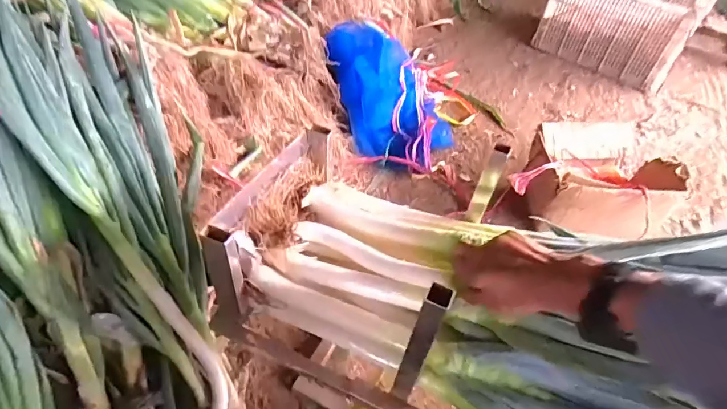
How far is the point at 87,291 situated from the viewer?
0.696 metres

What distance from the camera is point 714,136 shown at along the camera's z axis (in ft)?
4.472

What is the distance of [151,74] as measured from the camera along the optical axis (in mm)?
840

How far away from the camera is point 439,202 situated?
3.641 feet

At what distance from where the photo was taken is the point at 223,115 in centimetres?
101.0

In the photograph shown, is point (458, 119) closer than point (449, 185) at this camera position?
No

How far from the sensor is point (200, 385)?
67.0 cm

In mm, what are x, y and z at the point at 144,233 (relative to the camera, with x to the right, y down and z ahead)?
(-367, 49, 735)

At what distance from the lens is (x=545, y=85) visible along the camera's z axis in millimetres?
1483

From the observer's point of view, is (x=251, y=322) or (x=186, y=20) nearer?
(x=251, y=322)

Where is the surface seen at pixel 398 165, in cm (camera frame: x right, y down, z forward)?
(9.3, -10.1, 113.4)

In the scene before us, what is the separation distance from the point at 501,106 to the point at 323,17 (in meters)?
0.621

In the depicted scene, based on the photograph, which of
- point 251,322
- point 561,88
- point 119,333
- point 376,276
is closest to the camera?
point 376,276

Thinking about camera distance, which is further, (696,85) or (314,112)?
(696,85)

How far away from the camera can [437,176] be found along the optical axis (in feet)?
3.769

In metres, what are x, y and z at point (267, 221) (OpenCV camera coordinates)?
(-0.140, 0.024, 0.636)

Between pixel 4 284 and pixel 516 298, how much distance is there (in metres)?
0.668

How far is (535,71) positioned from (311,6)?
829 mm

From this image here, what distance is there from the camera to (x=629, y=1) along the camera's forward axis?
137.0cm

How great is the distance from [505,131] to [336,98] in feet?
1.727

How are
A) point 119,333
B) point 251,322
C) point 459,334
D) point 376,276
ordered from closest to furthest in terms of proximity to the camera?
point 459,334, point 376,276, point 119,333, point 251,322

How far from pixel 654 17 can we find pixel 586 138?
0.618 meters

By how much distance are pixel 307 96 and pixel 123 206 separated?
54.8 cm
